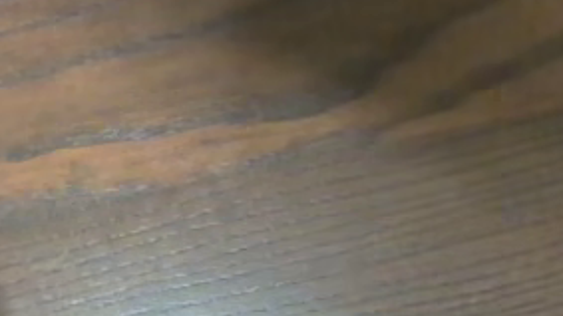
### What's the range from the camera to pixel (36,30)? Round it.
Approximately 9 inches.

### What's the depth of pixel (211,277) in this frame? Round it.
Looks like 8 inches.

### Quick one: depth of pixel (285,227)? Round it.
It's about 8 inches away.

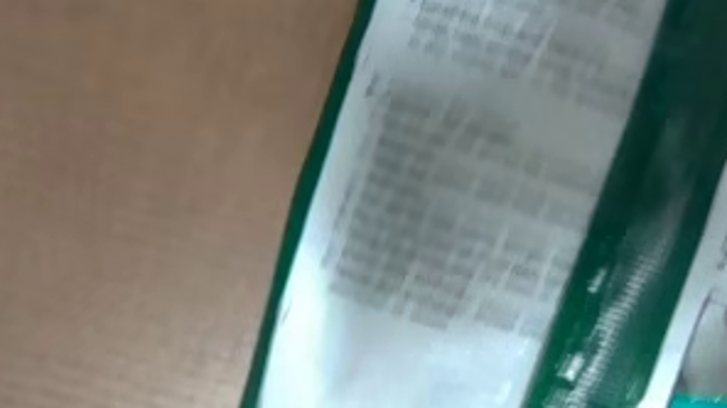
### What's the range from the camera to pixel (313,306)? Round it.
Approximately 6 inches.

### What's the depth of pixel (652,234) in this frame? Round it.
Looks like 5 inches.

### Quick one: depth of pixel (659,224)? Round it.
It's about 5 inches away.

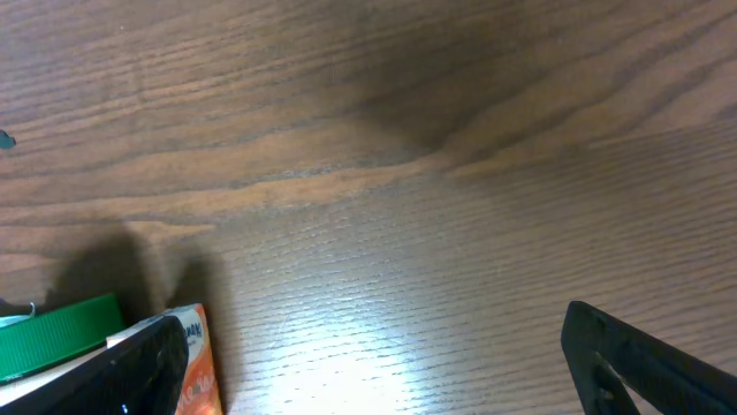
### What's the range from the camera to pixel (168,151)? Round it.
Approximately 9 inches.

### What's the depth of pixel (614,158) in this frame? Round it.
Looks like 8 inches.

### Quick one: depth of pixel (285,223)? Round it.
It's about 9 inches away.

